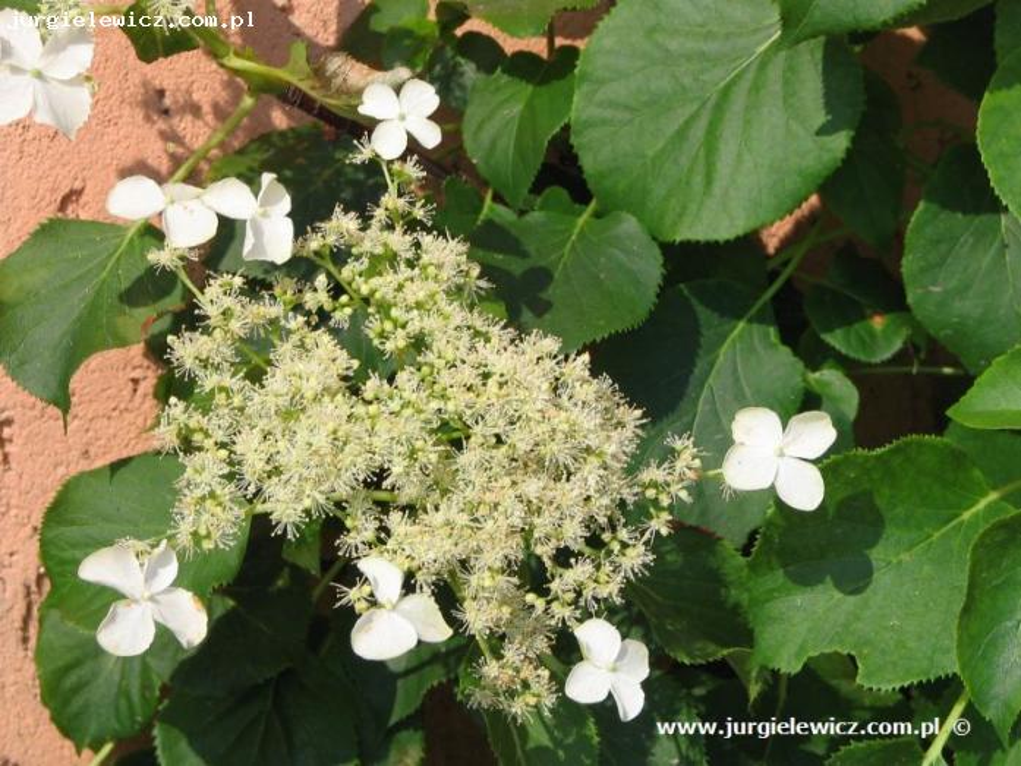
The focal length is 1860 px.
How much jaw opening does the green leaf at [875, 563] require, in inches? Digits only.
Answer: 3.4
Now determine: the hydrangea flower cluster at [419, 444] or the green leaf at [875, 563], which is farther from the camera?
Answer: green leaf
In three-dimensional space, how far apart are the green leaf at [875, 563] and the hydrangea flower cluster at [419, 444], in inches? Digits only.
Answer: 6.5
